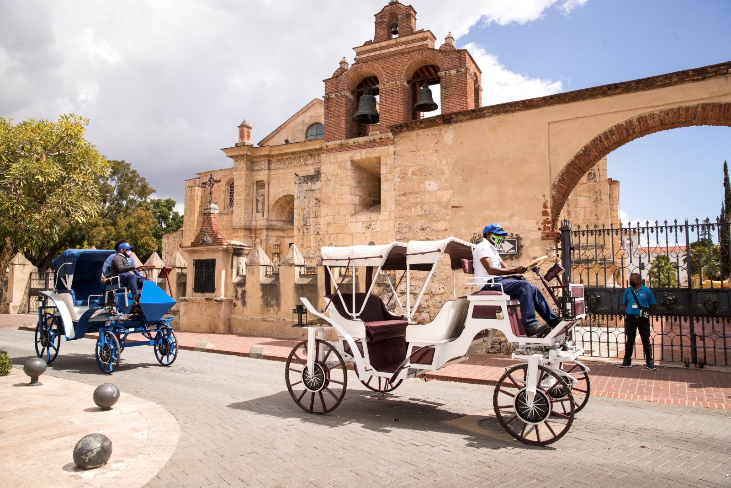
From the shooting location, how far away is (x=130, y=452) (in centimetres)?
472

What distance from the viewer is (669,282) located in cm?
916

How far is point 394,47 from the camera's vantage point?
15.9 m

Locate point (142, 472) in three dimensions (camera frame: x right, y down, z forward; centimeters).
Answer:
(-194, 199, 421)

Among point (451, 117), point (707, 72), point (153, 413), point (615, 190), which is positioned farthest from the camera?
point (615, 190)

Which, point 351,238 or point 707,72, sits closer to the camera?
point 707,72

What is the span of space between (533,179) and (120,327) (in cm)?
903

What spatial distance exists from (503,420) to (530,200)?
6.85 metres

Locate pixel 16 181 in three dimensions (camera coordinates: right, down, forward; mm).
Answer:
(-6120, -1089, 8477)

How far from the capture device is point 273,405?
660cm

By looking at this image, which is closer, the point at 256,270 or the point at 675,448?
the point at 675,448

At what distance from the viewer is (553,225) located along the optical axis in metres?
10.7

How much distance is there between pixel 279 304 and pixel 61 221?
6.80 meters

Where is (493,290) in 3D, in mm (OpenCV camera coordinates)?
(1447, 526, 5461)

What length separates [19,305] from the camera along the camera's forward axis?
23094mm

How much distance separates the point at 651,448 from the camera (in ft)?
15.6

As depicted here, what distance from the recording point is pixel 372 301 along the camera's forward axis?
7.19 metres

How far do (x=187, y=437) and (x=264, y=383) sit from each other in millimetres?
3137

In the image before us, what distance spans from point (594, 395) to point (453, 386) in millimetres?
2169

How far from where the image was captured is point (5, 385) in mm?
7598

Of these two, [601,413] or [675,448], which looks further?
[601,413]

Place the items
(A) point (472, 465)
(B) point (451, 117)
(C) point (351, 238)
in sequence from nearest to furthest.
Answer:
(A) point (472, 465) → (B) point (451, 117) → (C) point (351, 238)

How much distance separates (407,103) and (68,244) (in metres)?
28.0
